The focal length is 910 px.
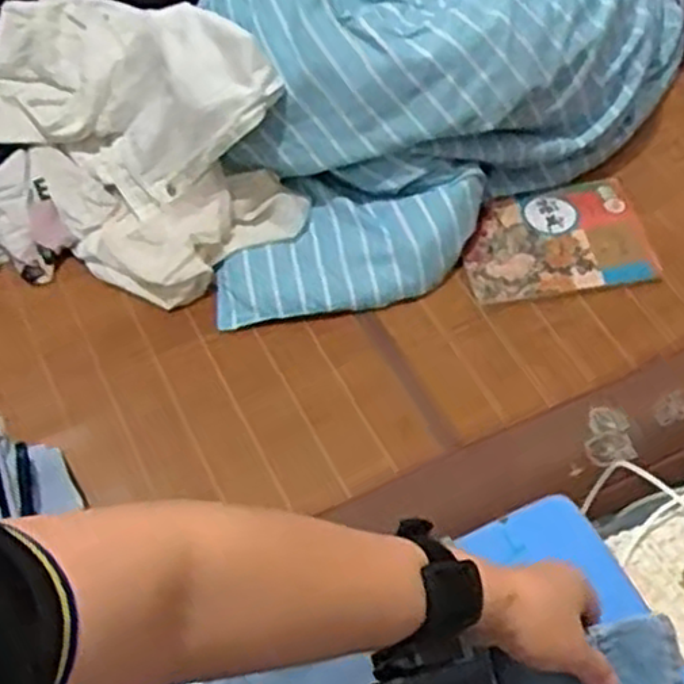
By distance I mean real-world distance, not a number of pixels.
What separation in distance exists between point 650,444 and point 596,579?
494 millimetres

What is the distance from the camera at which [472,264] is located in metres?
1.196

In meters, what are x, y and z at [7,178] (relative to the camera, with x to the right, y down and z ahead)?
(-0.437, -0.214, 1.208)

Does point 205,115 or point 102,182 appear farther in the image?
point 102,182

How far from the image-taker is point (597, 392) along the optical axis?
1114mm

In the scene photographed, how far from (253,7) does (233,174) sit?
204 mm

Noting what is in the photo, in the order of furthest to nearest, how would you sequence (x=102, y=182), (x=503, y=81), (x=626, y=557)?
(x=102, y=182), (x=503, y=81), (x=626, y=557)

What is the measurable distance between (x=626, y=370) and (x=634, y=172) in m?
0.358

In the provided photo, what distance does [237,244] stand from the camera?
120.2 centimetres

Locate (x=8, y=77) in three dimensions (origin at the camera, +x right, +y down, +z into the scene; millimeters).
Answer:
(-457, -363, 1272)

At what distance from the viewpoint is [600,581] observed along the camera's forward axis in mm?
645

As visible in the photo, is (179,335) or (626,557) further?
(179,335)

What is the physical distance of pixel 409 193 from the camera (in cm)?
119.5

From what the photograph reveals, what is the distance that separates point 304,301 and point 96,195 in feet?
1.024

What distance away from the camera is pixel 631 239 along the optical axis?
1.226 metres

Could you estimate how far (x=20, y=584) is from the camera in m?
0.290

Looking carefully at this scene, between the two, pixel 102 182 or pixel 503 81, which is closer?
pixel 503 81

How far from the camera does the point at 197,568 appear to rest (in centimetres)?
37.0

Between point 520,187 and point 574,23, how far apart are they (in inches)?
9.22

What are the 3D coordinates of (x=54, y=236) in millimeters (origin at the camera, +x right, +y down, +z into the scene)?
(-367, -135, 1180)

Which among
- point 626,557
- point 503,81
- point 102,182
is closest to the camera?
point 626,557

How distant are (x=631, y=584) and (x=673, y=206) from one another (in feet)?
2.554

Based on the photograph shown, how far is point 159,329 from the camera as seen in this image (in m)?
1.152
